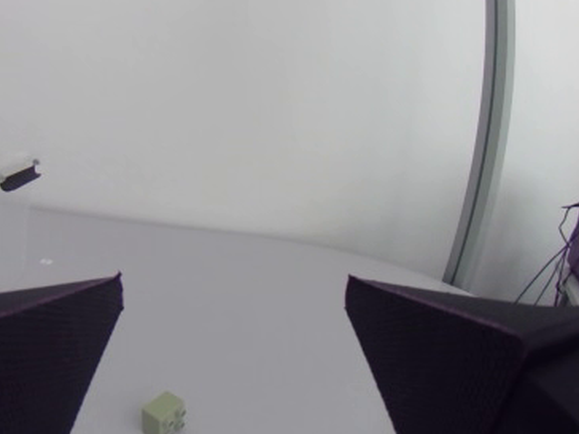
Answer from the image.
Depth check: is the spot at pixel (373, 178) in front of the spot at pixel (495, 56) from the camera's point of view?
No
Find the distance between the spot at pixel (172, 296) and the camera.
483 millimetres
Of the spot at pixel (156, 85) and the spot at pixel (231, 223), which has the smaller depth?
The spot at pixel (156, 85)
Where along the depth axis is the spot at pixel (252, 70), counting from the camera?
727 millimetres
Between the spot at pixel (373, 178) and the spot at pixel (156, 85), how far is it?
541 millimetres
